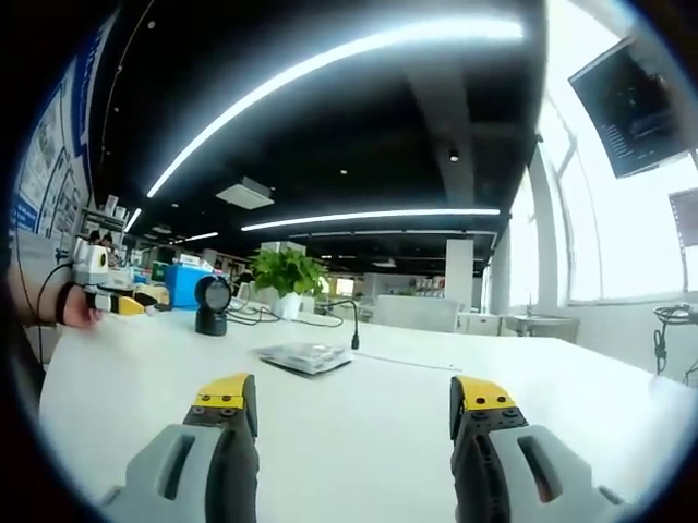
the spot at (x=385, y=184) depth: 11 feet
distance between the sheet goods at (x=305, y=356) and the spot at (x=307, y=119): 9 feet
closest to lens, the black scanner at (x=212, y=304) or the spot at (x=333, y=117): the black scanner at (x=212, y=304)
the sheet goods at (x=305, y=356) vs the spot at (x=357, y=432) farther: the sheet goods at (x=305, y=356)
